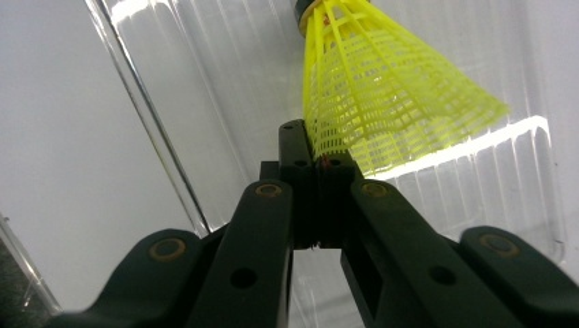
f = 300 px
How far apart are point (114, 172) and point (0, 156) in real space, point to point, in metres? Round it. About 0.05 metres, straight-line.
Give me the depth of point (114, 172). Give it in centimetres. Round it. About 14 centimetres.
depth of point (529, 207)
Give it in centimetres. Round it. It's 16 centimetres away.
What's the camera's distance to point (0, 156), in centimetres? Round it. Roughly 13 centimetres.
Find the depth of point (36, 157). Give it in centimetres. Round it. I'd say 14 centimetres.
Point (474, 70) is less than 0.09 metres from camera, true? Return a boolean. false
